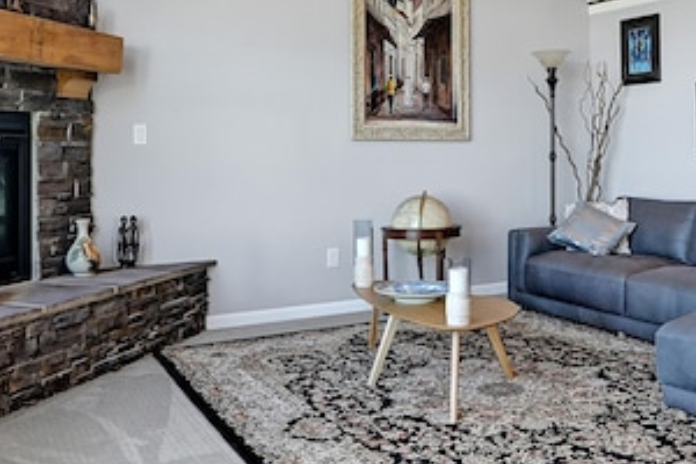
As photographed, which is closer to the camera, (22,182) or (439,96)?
(22,182)

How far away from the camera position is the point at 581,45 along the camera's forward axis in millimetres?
6171

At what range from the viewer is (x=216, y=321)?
5.08 metres

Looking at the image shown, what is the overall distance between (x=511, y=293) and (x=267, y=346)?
173 centimetres

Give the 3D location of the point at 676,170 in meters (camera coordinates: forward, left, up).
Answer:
(5.45, -2.41, 0.44)

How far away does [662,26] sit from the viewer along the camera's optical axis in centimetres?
547

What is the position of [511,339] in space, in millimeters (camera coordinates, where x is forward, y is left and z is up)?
(4439, -938, -606)

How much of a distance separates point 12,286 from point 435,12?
3226 mm

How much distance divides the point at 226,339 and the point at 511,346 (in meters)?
1.66

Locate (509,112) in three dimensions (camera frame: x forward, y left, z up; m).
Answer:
(5.92, -1.26, 0.93)

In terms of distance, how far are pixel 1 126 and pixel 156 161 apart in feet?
3.05

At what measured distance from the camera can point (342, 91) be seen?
5.30 m

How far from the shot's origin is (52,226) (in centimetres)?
441

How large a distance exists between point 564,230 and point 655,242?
59 cm

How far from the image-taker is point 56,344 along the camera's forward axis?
3.80 metres

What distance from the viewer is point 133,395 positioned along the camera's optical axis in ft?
12.4

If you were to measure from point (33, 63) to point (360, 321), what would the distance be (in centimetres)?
244

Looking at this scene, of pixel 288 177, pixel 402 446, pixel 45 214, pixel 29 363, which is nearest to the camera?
pixel 402 446

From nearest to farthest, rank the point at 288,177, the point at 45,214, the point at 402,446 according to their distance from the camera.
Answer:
the point at 402,446
the point at 45,214
the point at 288,177

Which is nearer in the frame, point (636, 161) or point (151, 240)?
point (151, 240)

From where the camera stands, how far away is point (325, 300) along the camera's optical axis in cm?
541

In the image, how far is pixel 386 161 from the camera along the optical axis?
550 centimetres

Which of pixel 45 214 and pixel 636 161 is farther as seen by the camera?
pixel 636 161
